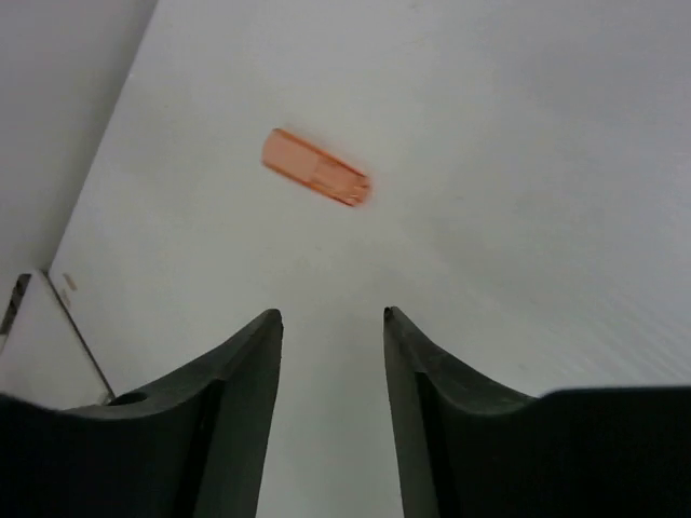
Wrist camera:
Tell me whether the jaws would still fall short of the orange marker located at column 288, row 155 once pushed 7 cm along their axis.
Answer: yes
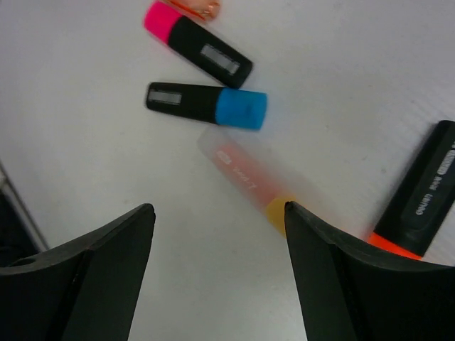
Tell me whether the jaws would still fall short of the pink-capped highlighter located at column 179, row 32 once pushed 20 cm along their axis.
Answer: no
